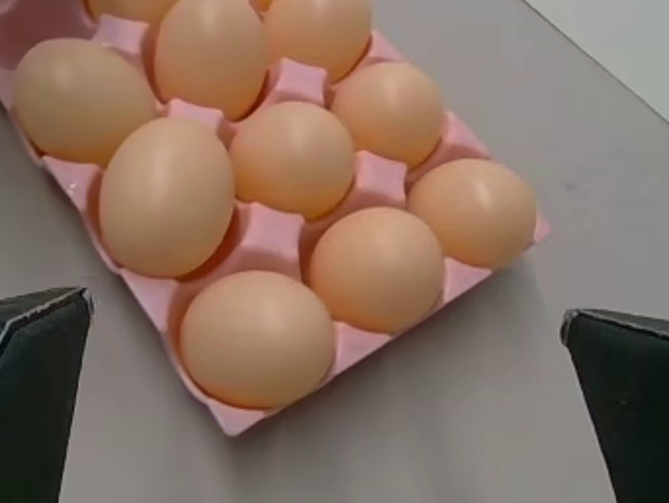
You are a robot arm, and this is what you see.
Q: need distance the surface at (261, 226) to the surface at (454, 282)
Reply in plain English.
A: That's roughly 6 centimeters.
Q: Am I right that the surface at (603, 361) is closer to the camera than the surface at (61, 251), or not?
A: Yes.
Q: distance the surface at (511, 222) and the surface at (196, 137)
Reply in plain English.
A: I'd say 10 centimeters.
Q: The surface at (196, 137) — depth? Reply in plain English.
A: 23 centimeters.
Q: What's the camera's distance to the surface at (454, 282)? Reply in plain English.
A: It's 25 centimeters away.
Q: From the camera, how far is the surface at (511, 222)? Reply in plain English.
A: The depth is 25 centimeters.
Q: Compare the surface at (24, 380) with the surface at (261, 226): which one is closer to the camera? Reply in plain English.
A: the surface at (24, 380)
